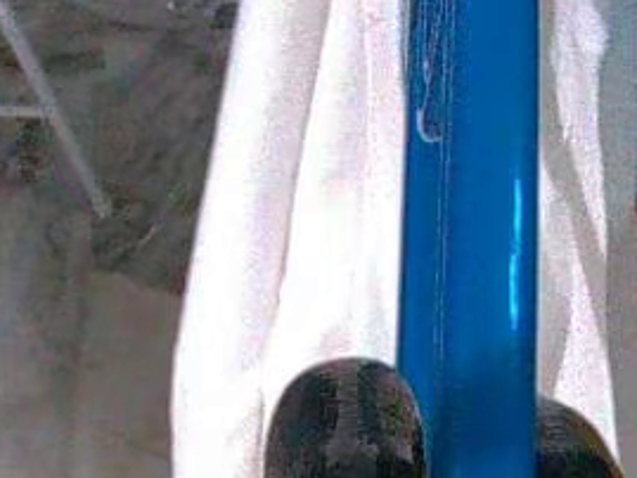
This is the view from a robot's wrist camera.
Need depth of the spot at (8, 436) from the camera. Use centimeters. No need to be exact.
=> ~101 centimeters
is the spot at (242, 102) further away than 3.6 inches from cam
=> Yes
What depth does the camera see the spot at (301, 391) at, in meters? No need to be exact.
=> ~0.09 meters
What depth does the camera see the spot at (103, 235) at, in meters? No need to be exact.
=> ~1.25 meters
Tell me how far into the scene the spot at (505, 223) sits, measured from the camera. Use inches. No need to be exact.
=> ~3 inches
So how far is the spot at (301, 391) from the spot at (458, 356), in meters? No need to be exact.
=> ~0.03 meters
